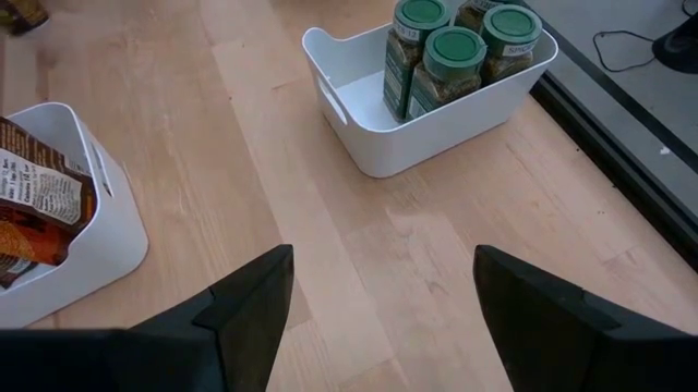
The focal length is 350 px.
the white bin @ <388, 146> side relative to gripper (left/right)	right
forward gap from the fingertips along the approach axis to the white bin @ <388, 146>	18.0 centimetres
